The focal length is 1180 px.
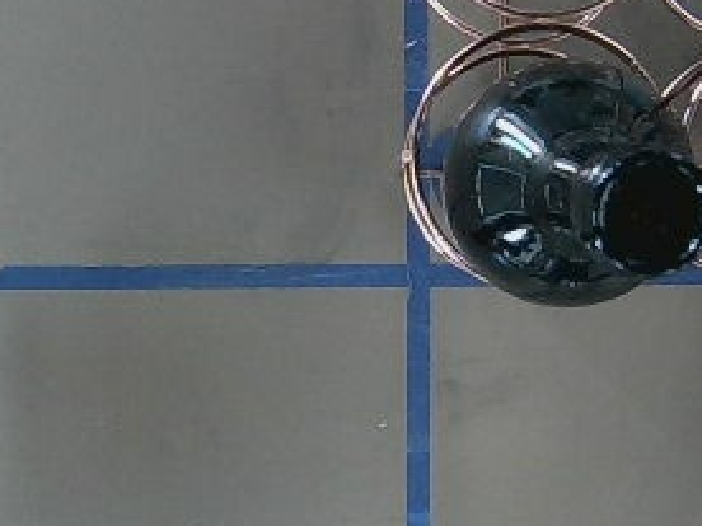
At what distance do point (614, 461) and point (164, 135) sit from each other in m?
0.233

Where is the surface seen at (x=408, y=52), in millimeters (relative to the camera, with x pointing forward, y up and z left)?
(488, 87, -24)

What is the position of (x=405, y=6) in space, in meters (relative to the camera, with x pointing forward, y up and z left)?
(0.487, 0.106, -0.023)

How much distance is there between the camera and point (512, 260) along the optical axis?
0.324 meters

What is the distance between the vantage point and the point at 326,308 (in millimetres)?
494

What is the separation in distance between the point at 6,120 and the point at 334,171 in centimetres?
13.7

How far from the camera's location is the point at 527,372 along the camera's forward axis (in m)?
0.492

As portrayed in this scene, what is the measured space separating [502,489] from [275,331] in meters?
0.117

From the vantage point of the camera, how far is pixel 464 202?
333 mm

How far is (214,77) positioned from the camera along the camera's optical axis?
49.0cm

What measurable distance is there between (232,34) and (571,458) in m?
0.227

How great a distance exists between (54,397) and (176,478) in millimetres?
62

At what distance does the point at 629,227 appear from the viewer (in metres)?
0.236

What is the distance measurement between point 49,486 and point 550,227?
0.952ft

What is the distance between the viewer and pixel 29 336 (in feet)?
1.634

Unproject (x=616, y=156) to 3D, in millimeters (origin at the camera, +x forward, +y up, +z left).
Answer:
(244, 22, -56)

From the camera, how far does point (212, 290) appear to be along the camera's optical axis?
495 millimetres

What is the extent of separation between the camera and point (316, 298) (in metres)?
0.494
